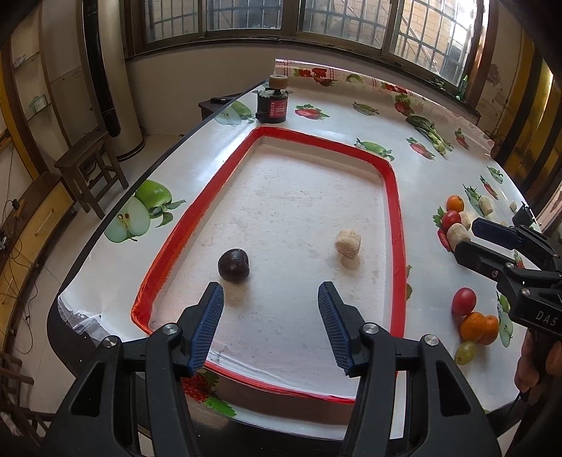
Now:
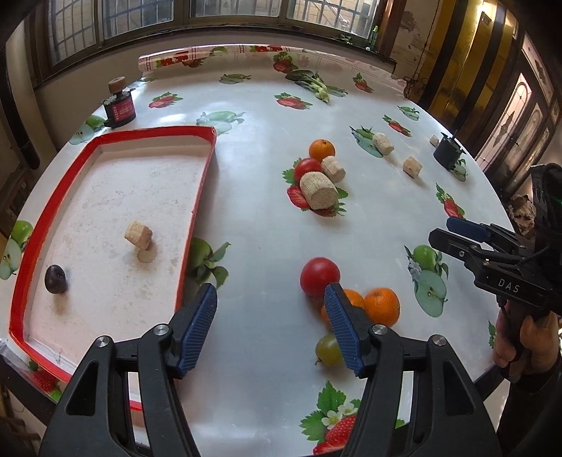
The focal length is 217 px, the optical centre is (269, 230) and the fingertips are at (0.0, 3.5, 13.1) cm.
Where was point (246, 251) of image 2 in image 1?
[420, 274]
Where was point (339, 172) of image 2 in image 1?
[468, 225]
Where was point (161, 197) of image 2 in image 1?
[353, 212]
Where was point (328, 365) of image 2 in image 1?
[463, 362]
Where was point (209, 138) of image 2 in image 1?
[384, 170]
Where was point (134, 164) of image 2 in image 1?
[311, 169]
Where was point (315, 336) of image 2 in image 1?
[455, 343]
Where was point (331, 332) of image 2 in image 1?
[465, 341]
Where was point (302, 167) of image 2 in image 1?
[449, 217]
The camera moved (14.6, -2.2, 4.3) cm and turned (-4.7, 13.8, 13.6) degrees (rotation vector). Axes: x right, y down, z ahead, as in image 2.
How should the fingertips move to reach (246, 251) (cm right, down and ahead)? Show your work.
In image 1: (420, 274)
Lens distortion: too large to triangulate
Depth ~ 19.3 cm
Right of the camera = (x - centre x) * depth / focal length = (246 - 269) * 19.3 / 217 = -2.0 cm
Down from the camera = (y - centre y) * depth / focal length = (251 - 230) * 19.3 / 217 = 1.9 cm
From the fingertips = (right, down, depth) - fingertips = (-2.0, 1.9, 19.3) - (0.0, 3.5, 13.1) = (-2.0, -1.6, 6.2) cm
Would closing now pinch that exact spot? no
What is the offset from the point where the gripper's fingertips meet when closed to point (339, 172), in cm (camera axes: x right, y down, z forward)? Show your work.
In image 1: (468, 225)
Lens distortion: too large to triangulate
Depth ~ 24.4 cm
Right of the camera ~ 8.3 cm
Down from the camera ~ -7.0 cm
From the fingertips = (right, down, depth) - fingertips = (8.3, -7.0, 24.4) - (0.0, 3.5, 13.1) = (8.3, -10.5, 11.3) cm
Would closing now pinch that exact spot? no
